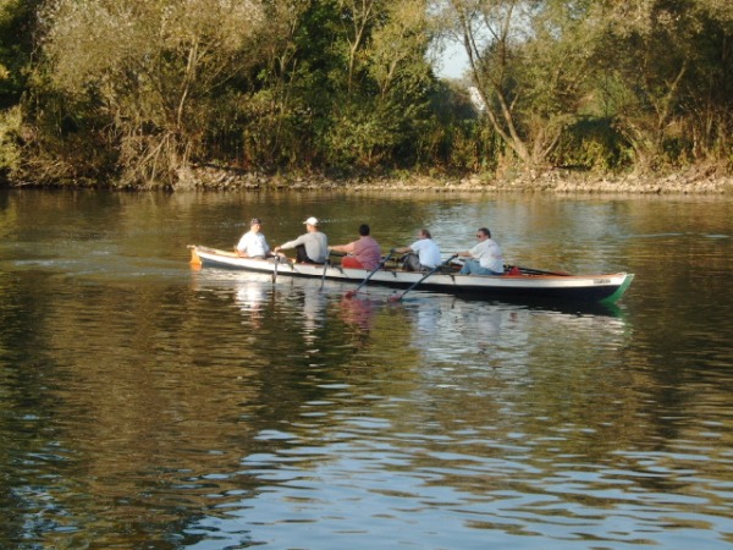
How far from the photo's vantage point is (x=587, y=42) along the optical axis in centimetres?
5925

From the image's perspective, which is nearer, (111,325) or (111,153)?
(111,325)

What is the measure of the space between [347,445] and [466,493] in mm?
2256

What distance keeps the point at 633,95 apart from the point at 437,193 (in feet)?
36.3

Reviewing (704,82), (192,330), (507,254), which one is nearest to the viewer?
(192,330)

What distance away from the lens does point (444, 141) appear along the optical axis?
69938 millimetres

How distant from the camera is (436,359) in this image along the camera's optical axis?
2003 cm

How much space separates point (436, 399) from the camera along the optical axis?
1695 centimetres

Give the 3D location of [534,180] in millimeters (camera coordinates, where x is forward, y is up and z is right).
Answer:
(65438, 4904, 8700)

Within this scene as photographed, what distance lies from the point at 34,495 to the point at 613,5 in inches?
2016

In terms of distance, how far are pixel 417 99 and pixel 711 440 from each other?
55.3 metres

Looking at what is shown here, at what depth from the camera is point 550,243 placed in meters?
39.0

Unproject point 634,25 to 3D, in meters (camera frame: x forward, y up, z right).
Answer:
(57.91, 11.45, 12.29)

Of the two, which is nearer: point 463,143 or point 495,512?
point 495,512

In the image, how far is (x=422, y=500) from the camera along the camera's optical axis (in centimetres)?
1227

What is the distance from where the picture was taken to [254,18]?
5947 centimetres

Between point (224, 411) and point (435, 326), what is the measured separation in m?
8.24

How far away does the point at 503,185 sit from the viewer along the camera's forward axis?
65.9 metres

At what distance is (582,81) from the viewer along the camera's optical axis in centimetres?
6291

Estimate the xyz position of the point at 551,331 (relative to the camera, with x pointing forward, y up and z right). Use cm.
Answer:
(2305, -104, 338)

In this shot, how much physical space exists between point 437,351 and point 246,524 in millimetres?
9613

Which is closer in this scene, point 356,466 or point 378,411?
point 356,466

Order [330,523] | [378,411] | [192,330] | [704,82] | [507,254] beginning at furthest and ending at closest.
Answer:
[704,82] → [507,254] → [192,330] → [378,411] → [330,523]
